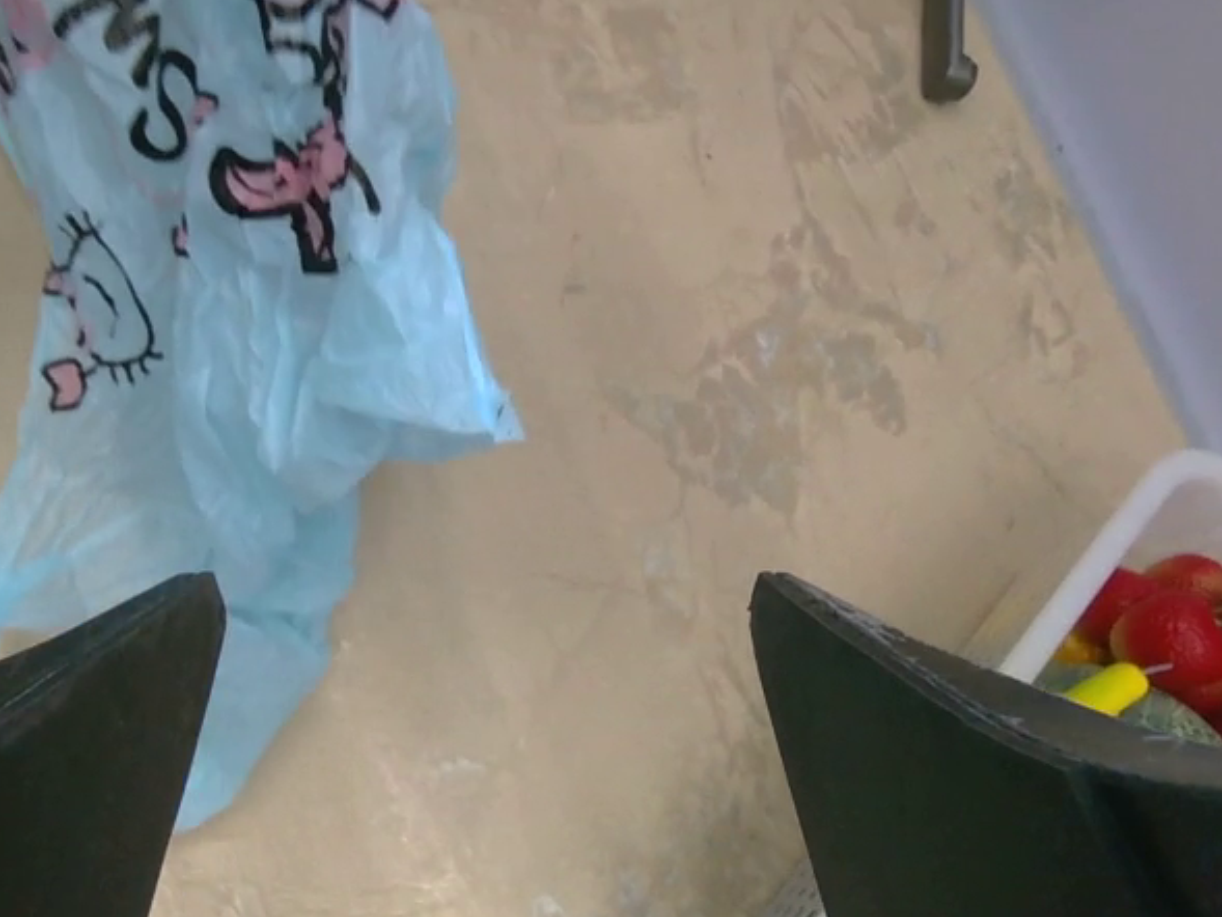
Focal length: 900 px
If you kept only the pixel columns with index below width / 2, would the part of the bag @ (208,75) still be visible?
Yes.
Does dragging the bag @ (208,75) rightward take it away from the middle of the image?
No.
